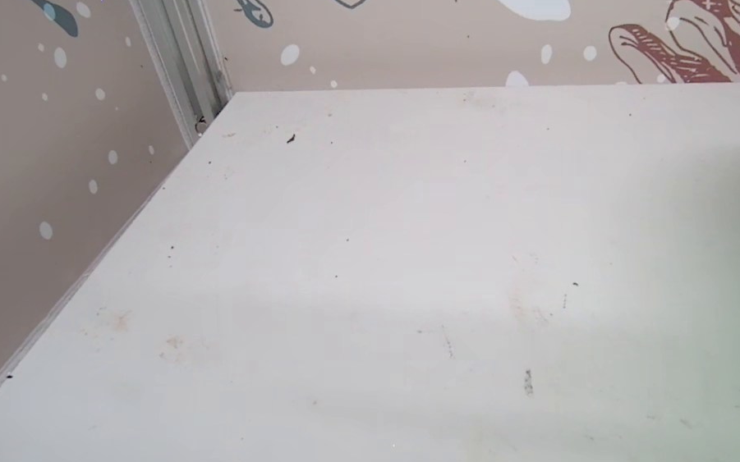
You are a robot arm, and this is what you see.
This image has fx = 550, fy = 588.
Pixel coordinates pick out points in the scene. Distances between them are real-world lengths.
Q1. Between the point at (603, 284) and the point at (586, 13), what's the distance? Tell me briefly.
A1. My estimate is 23.9 centimeters.

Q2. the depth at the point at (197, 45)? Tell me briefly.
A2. Approximately 48.8 centimeters.

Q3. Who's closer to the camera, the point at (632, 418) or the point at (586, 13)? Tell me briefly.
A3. the point at (632, 418)

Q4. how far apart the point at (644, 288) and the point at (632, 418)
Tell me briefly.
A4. About 6.9 centimeters.

